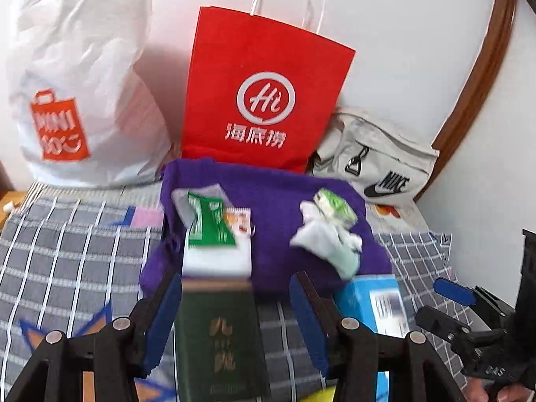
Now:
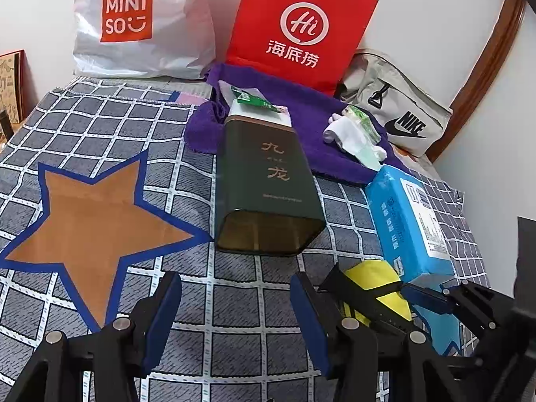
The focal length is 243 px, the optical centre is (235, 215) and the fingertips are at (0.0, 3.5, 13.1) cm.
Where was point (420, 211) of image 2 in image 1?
[386, 326]
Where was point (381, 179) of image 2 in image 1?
[350, 296]
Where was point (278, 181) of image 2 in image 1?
[224, 370]
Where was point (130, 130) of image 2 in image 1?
[91, 275]
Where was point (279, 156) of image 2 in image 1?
[226, 338]
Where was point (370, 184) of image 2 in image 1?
[339, 294]
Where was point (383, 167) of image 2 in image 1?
[352, 283]
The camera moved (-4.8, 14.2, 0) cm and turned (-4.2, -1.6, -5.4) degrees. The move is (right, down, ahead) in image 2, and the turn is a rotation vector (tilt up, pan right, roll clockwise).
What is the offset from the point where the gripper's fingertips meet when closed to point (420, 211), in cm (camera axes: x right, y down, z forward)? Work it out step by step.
In image 1: (386, 326)
Lens distortion: too large to triangulate
Estimated depth ≈ 23.6 cm
Right of the camera ≈ 22.8 cm
Down from the camera ≈ -0.5 cm
Offset = (right, down, depth) − fingertips = (22.8, -0.5, 23.6) − (0.0, 3.5, 13.1) = (22.8, -4.0, 10.5) cm
Between the fingers? no
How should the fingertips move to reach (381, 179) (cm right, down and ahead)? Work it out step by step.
In image 1: (350, 296)
Lens distortion: too large to triangulate
Estimated depth ≈ 27.6 cm
Right of the camera ≈ 19.3 cm
Down from the camera ≈ -4.7 cm
Offset = (right, down, depth) − fingertips = (19.3, -4.7, 27.6) − (0.0, 3.5, 13.1) = (19.3, -8.2, 14.5) cm
Between the fingers? no
